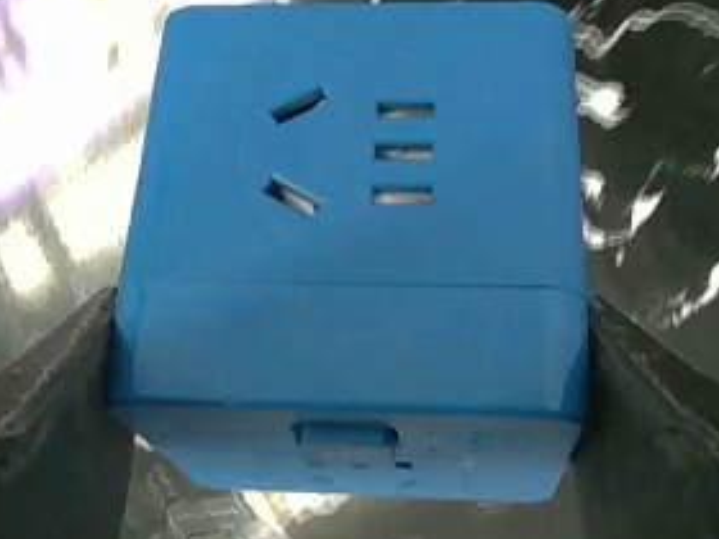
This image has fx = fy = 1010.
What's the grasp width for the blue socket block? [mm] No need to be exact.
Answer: 57 millimeters
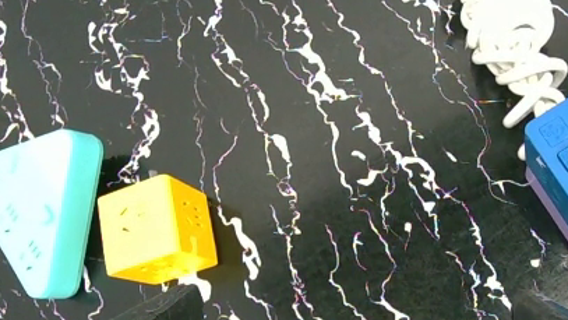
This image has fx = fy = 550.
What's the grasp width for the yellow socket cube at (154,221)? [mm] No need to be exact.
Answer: 77 millimeters
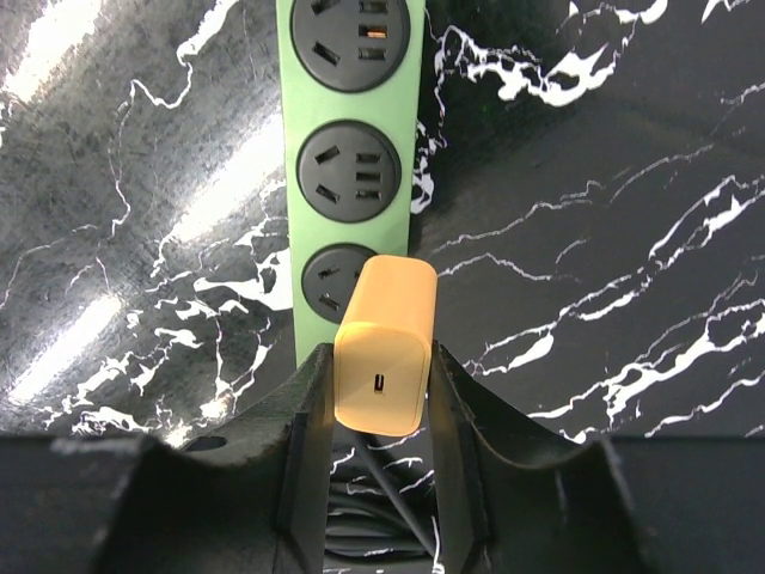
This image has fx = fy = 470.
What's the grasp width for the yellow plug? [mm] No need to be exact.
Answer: 26 millimeters
